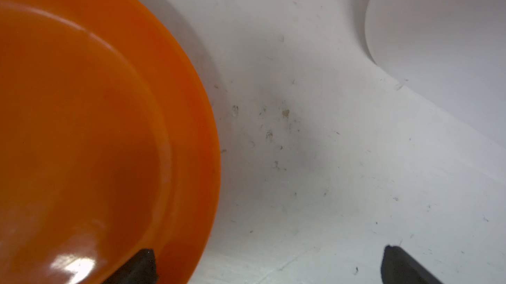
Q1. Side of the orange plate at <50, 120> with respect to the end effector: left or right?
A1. left

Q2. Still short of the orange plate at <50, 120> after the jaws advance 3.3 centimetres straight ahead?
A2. no

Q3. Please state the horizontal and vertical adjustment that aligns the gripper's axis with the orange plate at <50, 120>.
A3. left 8.3 centimetres and up 5.1 centimetres

